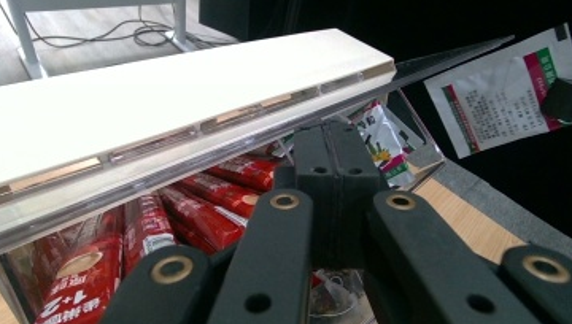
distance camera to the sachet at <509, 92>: 0.217 m
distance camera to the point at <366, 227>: 0.087 m
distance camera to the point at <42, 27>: 1.960 m
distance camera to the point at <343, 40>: 0.281 m
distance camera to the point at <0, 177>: 0.124 m
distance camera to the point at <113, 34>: 2.068 m
